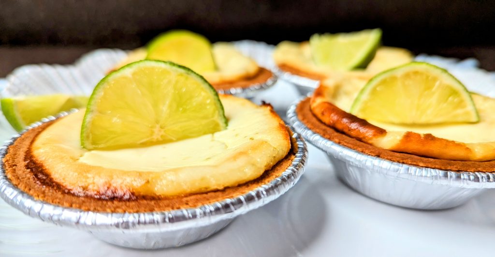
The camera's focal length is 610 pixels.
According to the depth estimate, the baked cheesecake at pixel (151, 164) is 16.7cm from the camera.
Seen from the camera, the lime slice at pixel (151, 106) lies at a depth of 17.9cm.
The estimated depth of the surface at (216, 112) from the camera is 18.6cm.
